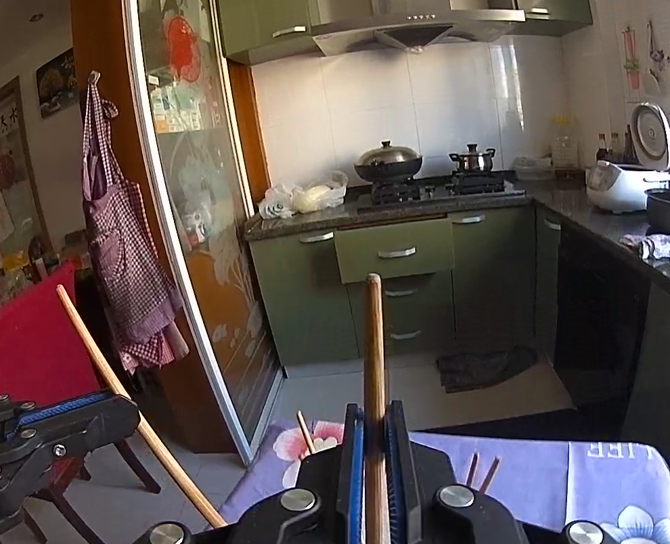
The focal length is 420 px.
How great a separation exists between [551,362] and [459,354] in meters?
0.480

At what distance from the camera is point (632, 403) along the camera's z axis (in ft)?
3.044

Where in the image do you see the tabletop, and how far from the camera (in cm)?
(608, 481), 40.1 cm

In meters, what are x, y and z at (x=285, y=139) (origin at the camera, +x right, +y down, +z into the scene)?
(-0.277, -0.740, 2.229)

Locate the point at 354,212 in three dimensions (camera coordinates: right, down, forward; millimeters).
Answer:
(83, -265, 1834)

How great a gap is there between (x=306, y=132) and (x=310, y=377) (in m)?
1.318

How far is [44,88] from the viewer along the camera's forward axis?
7.178 feet

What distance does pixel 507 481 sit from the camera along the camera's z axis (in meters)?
0.456

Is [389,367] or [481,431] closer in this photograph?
[481,431]

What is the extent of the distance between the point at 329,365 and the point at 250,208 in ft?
2.879

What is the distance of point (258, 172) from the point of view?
216.1cm

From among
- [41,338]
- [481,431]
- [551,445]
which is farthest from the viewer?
[481,431]

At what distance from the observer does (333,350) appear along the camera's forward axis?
2.030m

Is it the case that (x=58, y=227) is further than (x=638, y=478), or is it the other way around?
(x=58, y=227)

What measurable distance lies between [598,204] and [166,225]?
4.856ft

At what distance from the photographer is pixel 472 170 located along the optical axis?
189.8 cm

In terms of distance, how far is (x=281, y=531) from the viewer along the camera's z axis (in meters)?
0.069

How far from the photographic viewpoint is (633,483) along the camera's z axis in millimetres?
381
